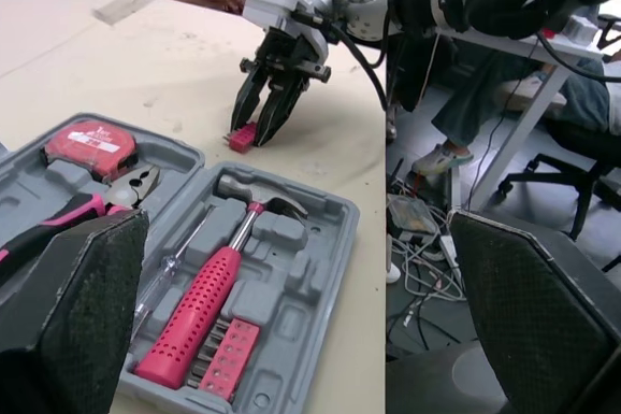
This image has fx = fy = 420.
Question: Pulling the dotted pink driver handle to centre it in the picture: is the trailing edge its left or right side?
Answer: left

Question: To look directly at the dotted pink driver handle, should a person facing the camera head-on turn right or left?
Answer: right

